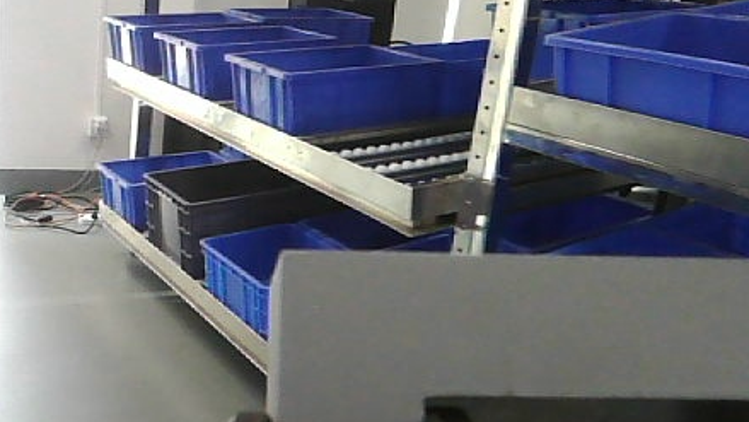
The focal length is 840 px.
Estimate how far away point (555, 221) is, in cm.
191.8
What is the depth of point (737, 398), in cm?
10.9
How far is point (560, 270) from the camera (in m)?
0.111
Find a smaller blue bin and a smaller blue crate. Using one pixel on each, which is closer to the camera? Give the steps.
Smaller blue bin: pixel (304, 91), depth ≈ 199.1 cm
Smaller blue crate: pixel (232, 282), depth ≈ 229.5 cm
Comparison: 199.1 < 229.5
Closer: smaller blue bin
